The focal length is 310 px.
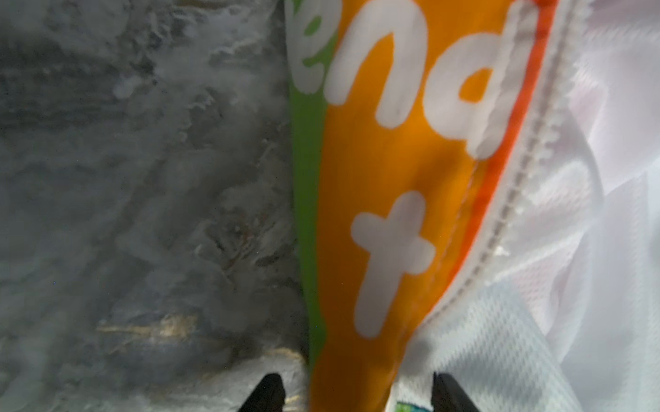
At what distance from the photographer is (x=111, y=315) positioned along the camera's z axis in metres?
0.099

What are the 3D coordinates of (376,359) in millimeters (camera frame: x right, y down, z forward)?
(13, 38, 81)

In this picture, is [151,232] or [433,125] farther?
[151,232]

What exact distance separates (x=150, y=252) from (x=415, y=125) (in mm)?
83

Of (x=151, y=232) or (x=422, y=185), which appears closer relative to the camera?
(x=422, y=185)

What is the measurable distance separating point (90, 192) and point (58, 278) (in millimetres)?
25

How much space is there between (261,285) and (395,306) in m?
0.048

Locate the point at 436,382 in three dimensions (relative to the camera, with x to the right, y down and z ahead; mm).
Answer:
(32, 49, 89)

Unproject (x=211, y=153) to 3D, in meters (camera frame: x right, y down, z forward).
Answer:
(-0.034, -0.014, 0.097)

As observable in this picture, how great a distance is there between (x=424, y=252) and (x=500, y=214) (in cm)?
1.9

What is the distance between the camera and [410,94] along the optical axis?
2.75 inches

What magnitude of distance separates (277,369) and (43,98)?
0.324 feet

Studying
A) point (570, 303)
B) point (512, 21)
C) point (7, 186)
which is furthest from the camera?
point (570, 303)

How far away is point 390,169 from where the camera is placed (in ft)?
0.239

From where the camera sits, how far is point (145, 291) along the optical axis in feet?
0.327

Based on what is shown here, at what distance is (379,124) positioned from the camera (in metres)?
0.072

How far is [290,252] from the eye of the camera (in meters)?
0.106

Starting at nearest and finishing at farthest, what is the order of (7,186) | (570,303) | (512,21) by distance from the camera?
1. (512,21)
2. (7,186)
3. (570,303)

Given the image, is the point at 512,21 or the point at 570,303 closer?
the point at 512,21

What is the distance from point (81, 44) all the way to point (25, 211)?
44 mm

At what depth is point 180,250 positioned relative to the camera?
10.0 cm

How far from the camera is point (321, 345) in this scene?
0.292 feet

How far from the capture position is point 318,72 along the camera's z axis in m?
0.077
